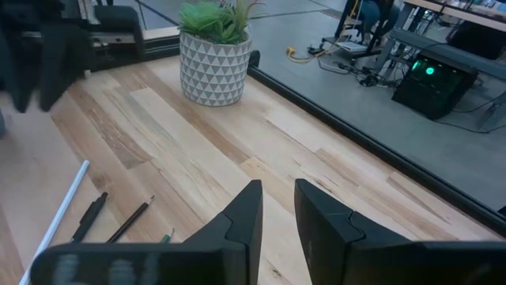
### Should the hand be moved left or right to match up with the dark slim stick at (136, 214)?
Left

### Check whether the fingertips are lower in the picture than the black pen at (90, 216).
No

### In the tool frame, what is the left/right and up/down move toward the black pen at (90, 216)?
Left by 20.0 cm and down by 12.7 cm

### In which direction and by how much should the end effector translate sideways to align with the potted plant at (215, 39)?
Left by 7.8 cm

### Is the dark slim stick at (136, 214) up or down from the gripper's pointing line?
Down

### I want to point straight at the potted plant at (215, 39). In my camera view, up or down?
Up

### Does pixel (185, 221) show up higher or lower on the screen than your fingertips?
Lower

